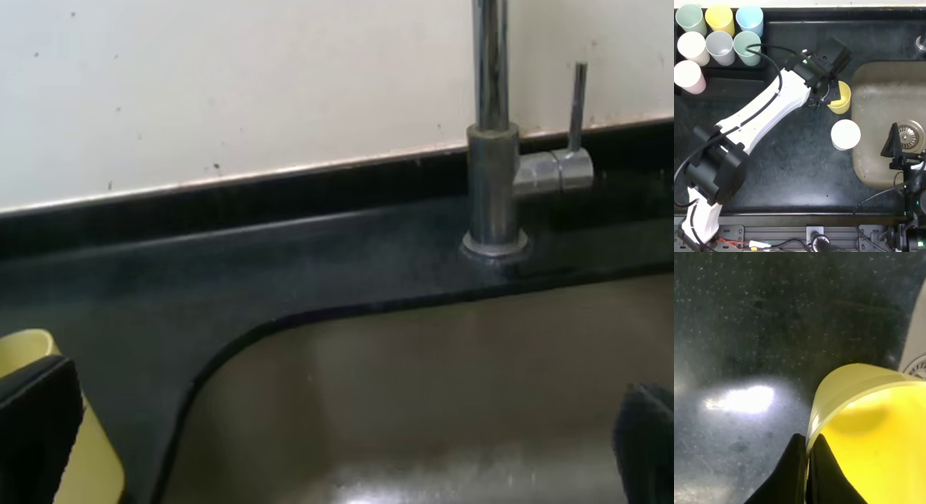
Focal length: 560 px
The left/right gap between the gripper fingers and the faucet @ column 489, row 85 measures 9.1 centimetres to the right.
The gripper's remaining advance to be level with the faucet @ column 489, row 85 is 30.6 centimetres.
